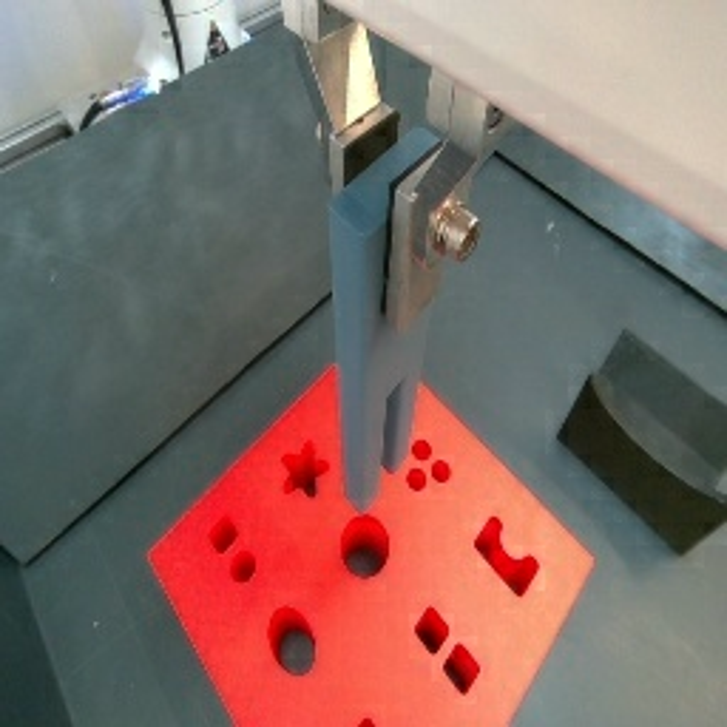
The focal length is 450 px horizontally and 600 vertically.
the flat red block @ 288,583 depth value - 12.3 inches
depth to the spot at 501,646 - 11.5 inches
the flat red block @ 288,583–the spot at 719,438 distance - 15.1 inches
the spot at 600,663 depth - 13.1 inches
